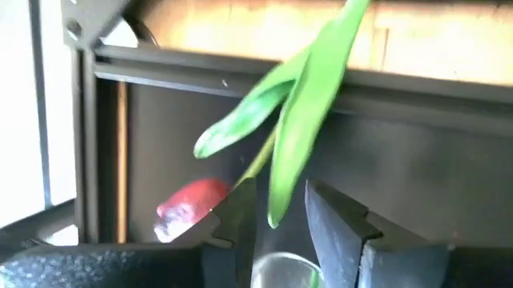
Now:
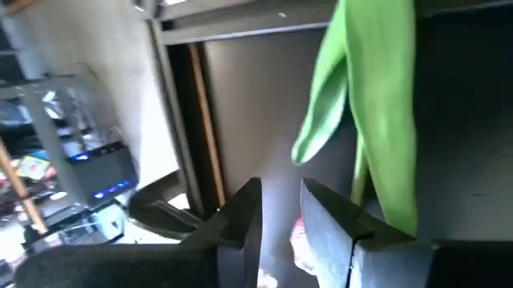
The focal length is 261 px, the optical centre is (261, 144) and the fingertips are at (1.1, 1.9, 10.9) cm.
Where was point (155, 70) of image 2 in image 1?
[76, 95]
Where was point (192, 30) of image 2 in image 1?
[133, 72]
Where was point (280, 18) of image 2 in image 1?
[222, 84]
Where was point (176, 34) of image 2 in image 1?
[113, 70]
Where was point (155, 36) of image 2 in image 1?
[85, 65]
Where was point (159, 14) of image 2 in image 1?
[96, 48]
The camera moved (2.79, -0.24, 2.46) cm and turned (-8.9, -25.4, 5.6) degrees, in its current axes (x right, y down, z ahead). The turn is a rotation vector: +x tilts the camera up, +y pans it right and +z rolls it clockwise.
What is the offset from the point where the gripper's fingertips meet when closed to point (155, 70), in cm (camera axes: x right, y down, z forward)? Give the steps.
Same point in image 1: (76, 95)
Lens distortion: small
With the camera's turn undone = (76, 95) rotated by (8.9, 25.4, -5.6) degrees = (207, 75)
Disparity in x = 207 - 155 = 52 px
Pixels from centre = 207 - 261 = -54 px
Depth = (focal length · move right - pixels from centre · move ahead) / disparity = (261 · 2.79 - (-54) · 2.46) / 52 = (728.19 - (-132.84)) / 52 = 861.03 / 52 = 16.6 cm
Right of the camera = (x - centre x) · depth / focal length = (155 - 261) · 16.6 / 261 = -6.7 cm
Down from the camera = (y - centre y) · depth / focal length = (70 - 144) · 16.6 / 261 = -4.7 cm
From the fingertips = (right, down, depth) - fingertips = (-6.7, -4.7, 16.6) - (1.1, 1.9, 10.9) = (-7.8, -6.6, 5.7) cm
If I closed now, would that point be between the fingertips? no
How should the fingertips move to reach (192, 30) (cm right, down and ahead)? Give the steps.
Same point in image 1: (133, 72)
Lens distortion: small
With the camera's turn undone = (133, 72) rotated by (8.9, 25.4, -5.6) degrees = (247, 43)
Disparity in x = 247 - 192 = 55 px
Pixels from centre = 247 - 261 = -14 px
Depth = (focal length · move right - pixels from centre · move ahead) / disparity = (261 · 2.79 - (-14) · 2.46) / 55 = (728.19 - (-34.44)) / 55 = 762.63 / 55 = 13.9 cm
Right of the camera = (x - centre x) · depth / focal length = (192 - 261) · 13.9 / 261 = -3.7 cm
Down from the camera = (y - centre y) · depth / focal length = (30 - 144) · 13.9 / 261 = -6.1 cm
From the fingertips = (right, down, depth) - fingertips = (-3.7, -6.1, 13.9) - (1.1, 1.9, 10.9) = (-4.8, -8.0, 3.0) cm
If I closed now, would that point be between the fingertips? no
